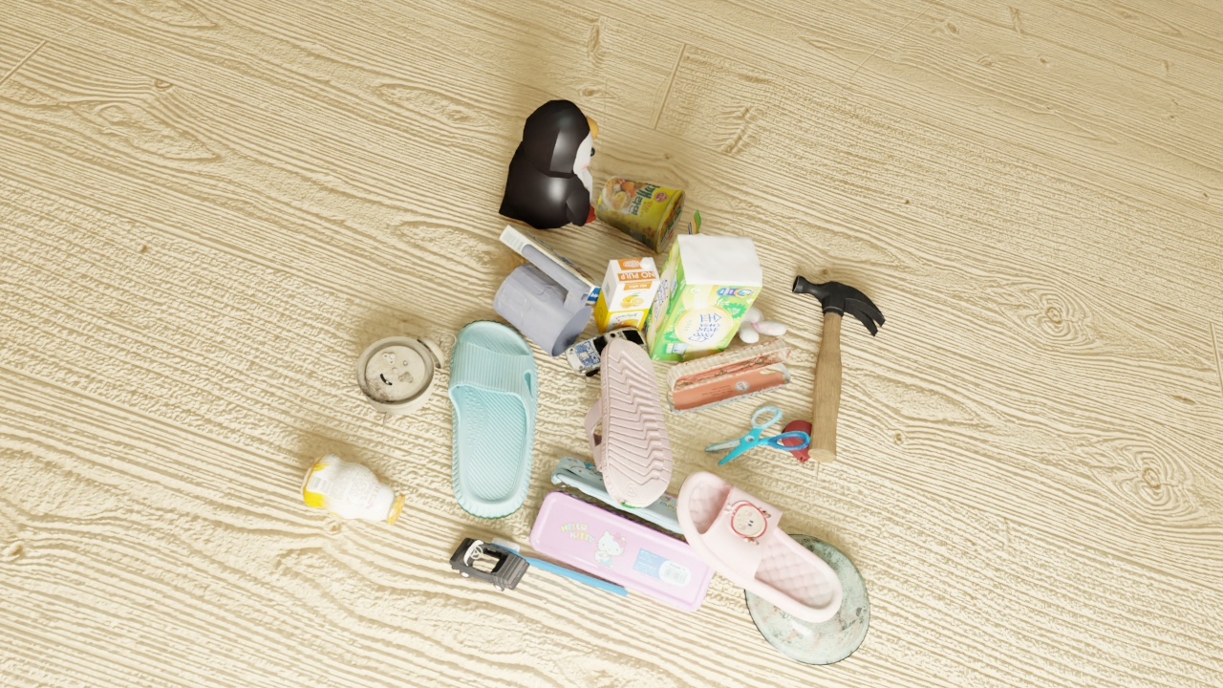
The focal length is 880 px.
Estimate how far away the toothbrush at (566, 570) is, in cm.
99.6
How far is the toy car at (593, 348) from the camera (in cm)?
116.0
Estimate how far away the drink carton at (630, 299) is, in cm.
116.2
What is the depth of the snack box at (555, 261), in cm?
120.0
